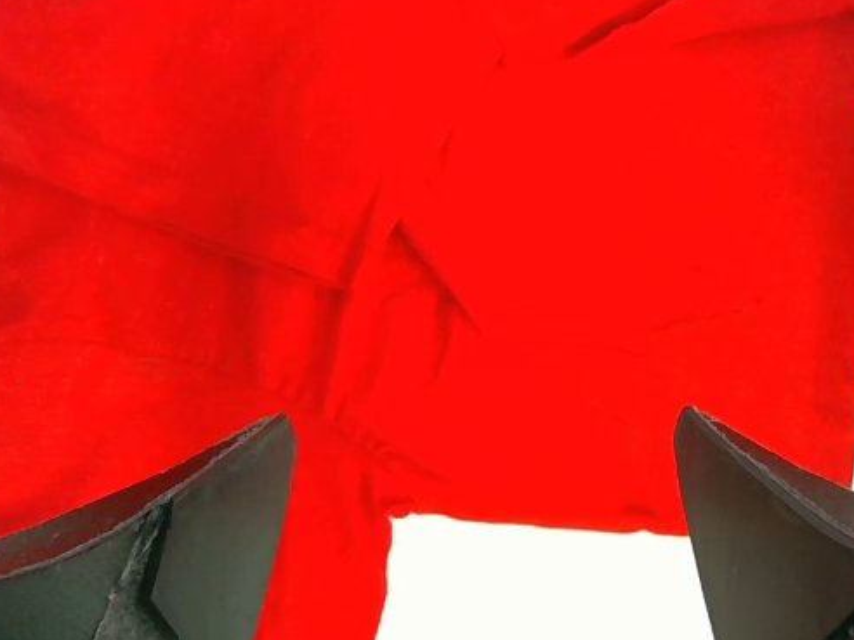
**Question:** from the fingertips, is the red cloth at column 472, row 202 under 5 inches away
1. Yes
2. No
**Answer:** 2

